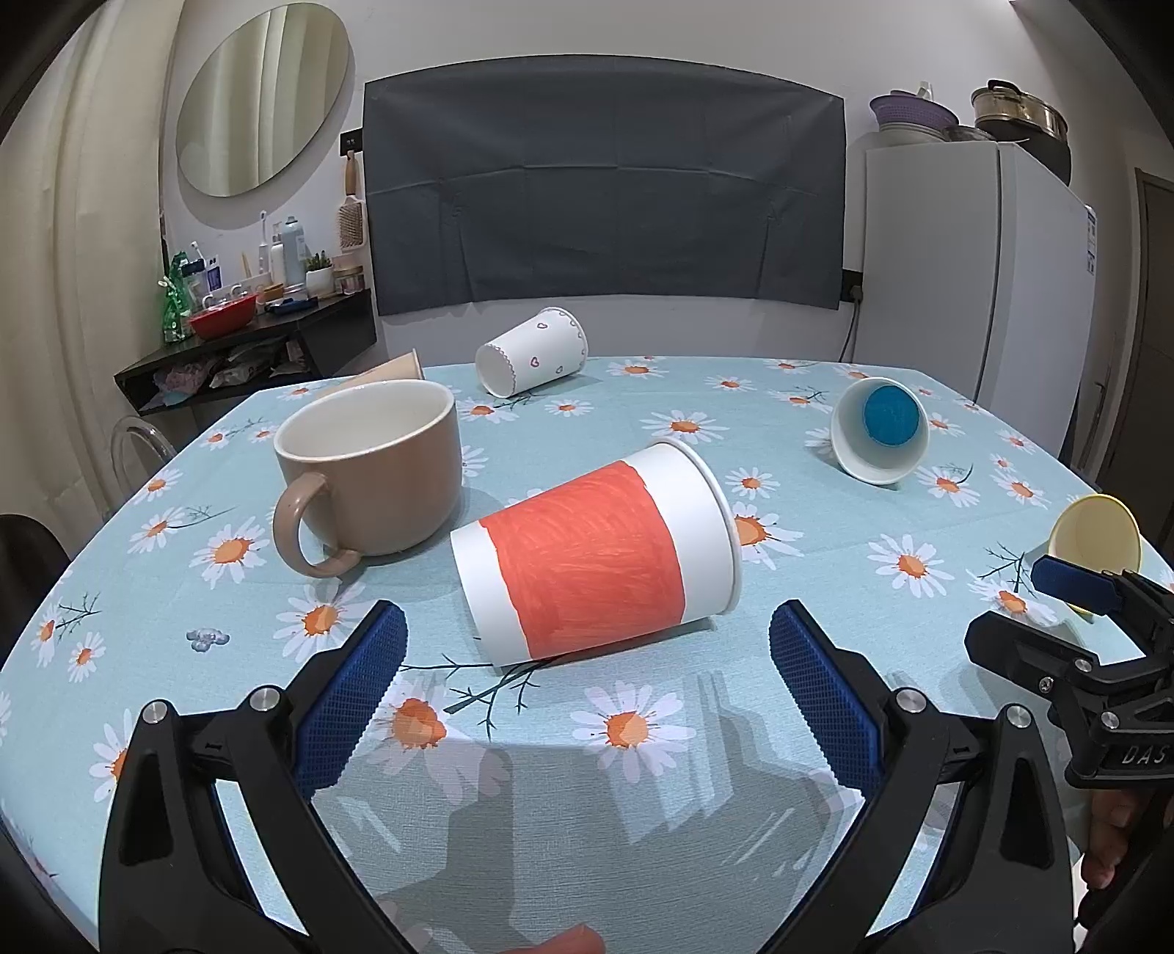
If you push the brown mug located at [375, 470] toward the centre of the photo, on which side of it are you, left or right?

left

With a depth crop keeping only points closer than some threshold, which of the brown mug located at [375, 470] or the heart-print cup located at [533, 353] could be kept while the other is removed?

the brown mug

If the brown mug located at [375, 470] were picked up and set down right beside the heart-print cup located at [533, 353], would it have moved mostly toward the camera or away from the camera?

away from the camera

